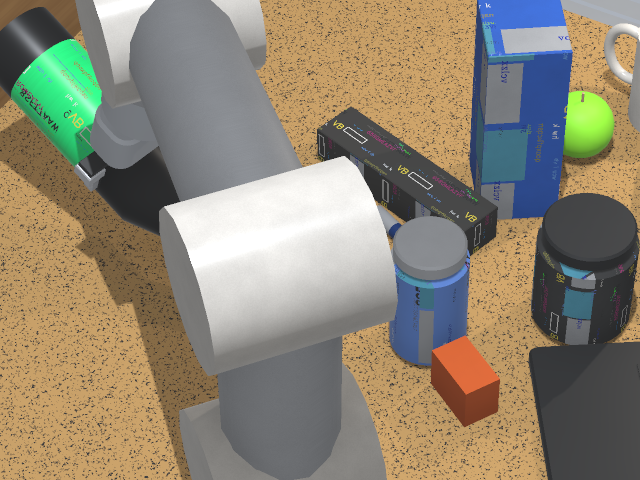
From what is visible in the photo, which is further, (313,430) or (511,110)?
(511,110)

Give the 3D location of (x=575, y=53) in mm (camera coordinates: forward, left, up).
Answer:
(1833, -248, 181)

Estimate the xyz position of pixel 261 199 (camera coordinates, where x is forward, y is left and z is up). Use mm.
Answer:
(1125, 35, 24)

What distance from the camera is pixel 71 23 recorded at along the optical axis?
72.99 inches

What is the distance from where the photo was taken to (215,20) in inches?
52.53

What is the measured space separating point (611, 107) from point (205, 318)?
2.544 feet

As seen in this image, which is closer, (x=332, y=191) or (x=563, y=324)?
(x=332, y=191)

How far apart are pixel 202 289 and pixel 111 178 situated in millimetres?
517

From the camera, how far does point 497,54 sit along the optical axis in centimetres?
154.2

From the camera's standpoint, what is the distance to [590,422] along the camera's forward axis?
4.955 feet

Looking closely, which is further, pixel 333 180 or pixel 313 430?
pixel 313 430

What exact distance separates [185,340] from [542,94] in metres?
0.36

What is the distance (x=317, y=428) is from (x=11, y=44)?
1.771 feet

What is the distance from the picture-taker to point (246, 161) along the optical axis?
118.0cm

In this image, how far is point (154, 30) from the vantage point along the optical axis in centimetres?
132.9

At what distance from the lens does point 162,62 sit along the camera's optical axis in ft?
4.25

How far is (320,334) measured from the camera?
1.14m
